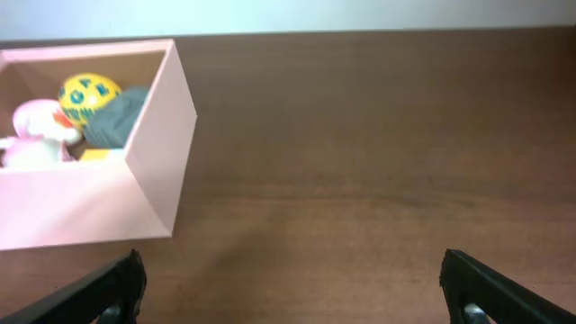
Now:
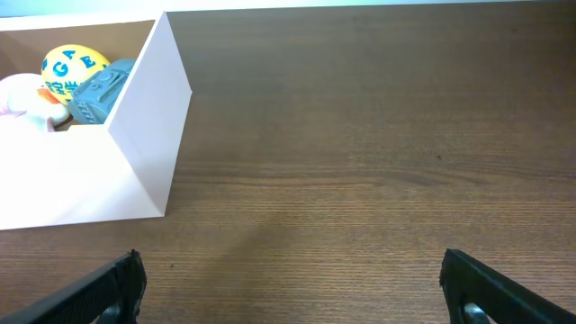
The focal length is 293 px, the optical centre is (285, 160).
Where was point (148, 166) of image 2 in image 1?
[156, 187]
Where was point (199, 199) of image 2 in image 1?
[204, 220]
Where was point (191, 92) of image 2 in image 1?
[196, 116]
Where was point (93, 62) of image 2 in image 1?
[106, 90]
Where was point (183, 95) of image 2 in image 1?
[188, 120]
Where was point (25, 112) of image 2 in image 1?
[42, 135]
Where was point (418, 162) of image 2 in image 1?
[411, 185]
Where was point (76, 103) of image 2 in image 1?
[92, 130]
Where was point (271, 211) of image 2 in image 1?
[272, 231]
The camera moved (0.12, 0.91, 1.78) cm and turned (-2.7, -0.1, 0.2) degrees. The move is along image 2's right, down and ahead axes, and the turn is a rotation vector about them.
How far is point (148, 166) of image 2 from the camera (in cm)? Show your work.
Same point in image 1: (156, 187)
Lens distortion: small
With the camera's turn undone = (156, 187) rotated by (2.7, 0.1, -0.2) degrees = (157, 174)
Disparity in x = 157 − 148 = 9 px, too small to triangulate
Depth by eye ≈ 23.4 cm
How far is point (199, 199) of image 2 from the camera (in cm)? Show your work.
Same point in image 1: (204, 220)
Lens distortion: small
With the camera's turn undone = (204, 220) rotated by (2.7, 0.1, -0.2) degrees = (205, 206)
Disparity in y = 206 − 199 = 7 px, too small to triangulate
Depth by eye ≈ 26.5 cm
